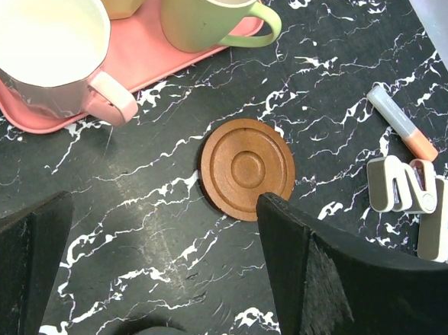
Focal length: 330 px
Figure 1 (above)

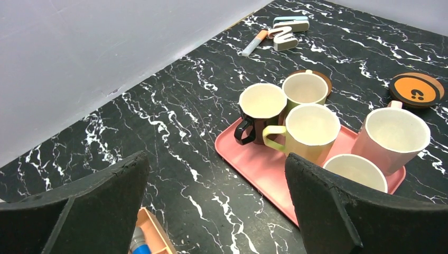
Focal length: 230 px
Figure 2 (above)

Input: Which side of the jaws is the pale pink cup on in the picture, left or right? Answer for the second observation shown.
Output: right
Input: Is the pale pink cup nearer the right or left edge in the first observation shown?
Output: left
